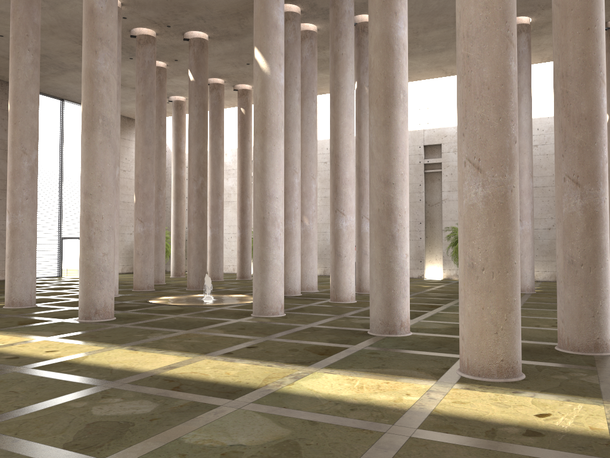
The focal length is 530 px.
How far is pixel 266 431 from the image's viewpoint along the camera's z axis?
4949 millimetres

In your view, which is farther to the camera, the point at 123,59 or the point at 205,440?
the point at 123,59

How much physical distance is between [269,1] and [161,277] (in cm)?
1511

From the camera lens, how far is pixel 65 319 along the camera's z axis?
12.7 m

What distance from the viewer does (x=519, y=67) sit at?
66.4 ft

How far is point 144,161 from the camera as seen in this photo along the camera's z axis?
2109 cm

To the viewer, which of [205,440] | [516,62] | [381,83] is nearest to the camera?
[205,440]

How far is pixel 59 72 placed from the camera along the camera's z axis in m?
26.5

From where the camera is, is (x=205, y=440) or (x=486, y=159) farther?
(x=486, y=159)

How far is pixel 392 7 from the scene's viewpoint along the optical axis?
34.3 ft

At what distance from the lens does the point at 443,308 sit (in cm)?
1503

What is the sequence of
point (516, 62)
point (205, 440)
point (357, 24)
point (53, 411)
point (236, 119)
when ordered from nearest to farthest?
point (205, 440) → point (53, 411) → point (516, 62) → point (357, 24) → point (236, 119)

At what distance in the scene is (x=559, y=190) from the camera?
891 cm

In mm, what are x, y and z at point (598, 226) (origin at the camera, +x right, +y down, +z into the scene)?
(4749, -43, 8534)

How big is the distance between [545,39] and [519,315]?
760 inches

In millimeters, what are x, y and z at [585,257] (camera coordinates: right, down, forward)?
(4531, 467, 8541)

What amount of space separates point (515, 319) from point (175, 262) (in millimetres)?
25686

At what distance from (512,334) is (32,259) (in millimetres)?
13596

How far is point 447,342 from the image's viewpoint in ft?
31.6

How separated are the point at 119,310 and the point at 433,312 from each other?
8.48m

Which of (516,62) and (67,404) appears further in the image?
(516,62)

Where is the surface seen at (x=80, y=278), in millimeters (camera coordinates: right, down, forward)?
(-5301, 1173, 12454)

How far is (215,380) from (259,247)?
6.54m
